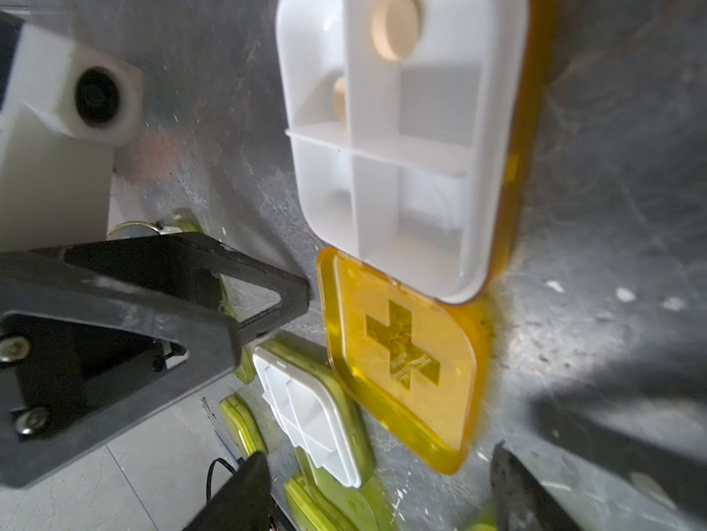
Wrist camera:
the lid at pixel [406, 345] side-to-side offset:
right 6 mm
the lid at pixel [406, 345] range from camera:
125 mm
